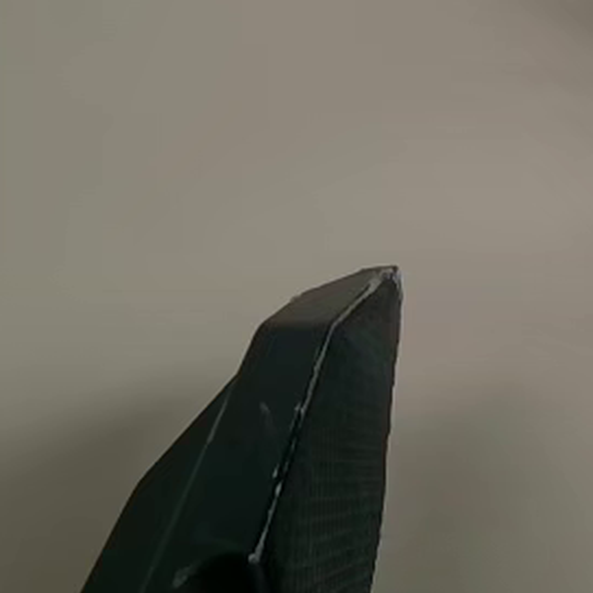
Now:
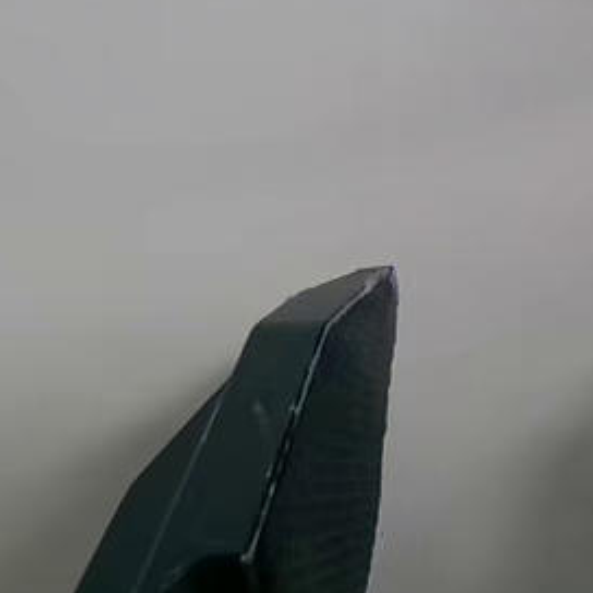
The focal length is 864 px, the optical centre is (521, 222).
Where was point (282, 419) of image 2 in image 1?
on the gripper
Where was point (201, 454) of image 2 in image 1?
on the gripper
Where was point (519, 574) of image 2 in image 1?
out of view
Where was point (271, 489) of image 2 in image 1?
on the gripper
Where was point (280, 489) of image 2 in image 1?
on the gripper
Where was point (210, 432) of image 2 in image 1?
on the gripper
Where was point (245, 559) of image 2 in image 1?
on the gripper
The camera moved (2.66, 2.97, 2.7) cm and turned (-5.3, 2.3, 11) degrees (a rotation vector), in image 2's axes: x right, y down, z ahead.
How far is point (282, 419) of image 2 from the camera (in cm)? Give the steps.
Match in image 1: it moves with the camera, so can't triangulate
Depth ~ 6.7 cm
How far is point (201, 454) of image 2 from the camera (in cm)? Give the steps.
Match in image 1: it moves with the camera, so can't triangulate
Depth ~ 6.5 cm
